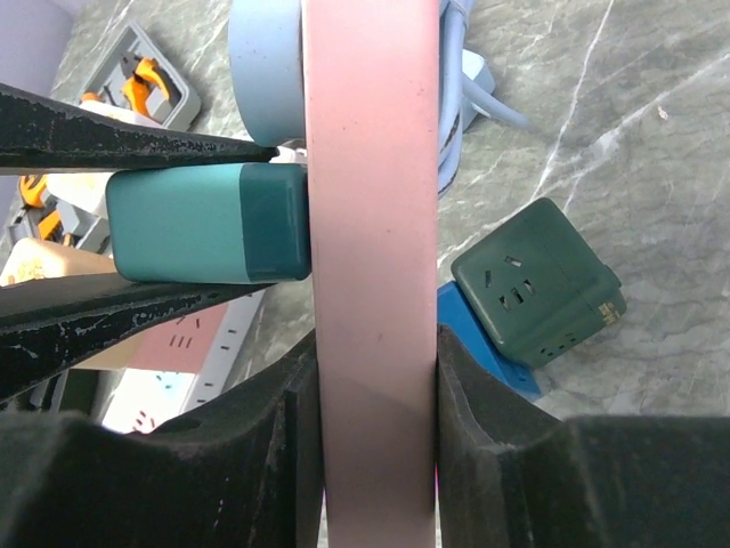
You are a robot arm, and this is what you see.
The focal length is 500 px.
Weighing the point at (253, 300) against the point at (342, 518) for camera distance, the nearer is the point at (342, 518).
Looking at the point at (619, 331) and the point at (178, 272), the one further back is the point at (619, 331).
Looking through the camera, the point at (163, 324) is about 31.8 cm away.
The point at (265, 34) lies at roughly 10.4 cm from the camera.
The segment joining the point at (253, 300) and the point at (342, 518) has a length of 27.0 cm.
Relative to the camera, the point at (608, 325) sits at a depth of 24.1 cm.
